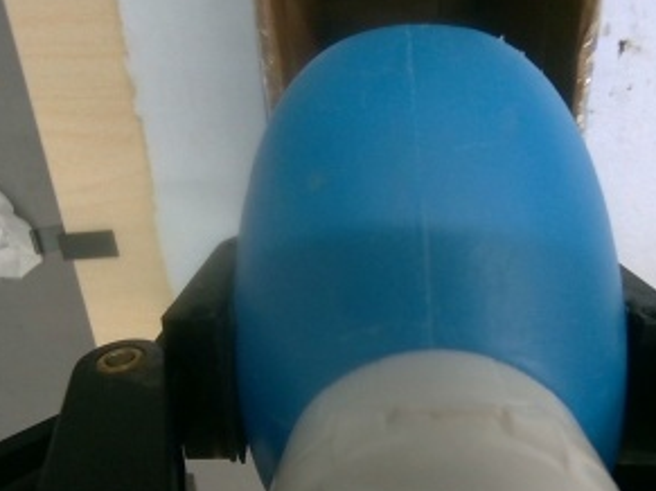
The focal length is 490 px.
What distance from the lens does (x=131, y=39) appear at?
315mm

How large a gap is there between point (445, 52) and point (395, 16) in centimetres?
23.2

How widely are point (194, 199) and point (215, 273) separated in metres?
0.262

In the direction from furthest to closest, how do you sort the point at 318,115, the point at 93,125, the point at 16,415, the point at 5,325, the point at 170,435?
the point at 16,415 → the point at 5,325 → the point at 93,125 → the point at 318,115 → the point at 170,435

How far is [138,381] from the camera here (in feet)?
0.227

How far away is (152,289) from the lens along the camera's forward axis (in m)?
0.387

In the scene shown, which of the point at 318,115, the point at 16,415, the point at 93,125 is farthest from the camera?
the point at 16,415

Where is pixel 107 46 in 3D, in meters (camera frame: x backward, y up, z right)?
(-0.329, 0.131, -0.144)

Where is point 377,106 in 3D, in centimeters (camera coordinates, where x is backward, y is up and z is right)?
(-7.7, 2.2, 0.8)

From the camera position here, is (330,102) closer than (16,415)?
Yes

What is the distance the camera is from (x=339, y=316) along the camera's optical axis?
69 millimetres

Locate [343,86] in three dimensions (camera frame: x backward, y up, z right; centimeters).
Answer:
(-8.1, 2.6, 0.3)

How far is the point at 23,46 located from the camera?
340 millimetres

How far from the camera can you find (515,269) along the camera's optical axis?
2.67 inches

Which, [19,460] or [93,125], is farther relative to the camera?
[93,125]

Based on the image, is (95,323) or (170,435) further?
(95,323)

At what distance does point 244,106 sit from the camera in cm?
31.8

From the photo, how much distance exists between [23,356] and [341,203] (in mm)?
1406

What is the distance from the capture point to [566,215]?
0.238 ft

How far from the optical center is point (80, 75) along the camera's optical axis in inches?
13.36

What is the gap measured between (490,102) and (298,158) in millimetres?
32

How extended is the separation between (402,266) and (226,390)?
3.5 centimetres

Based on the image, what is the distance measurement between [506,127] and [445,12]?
0.243 meters
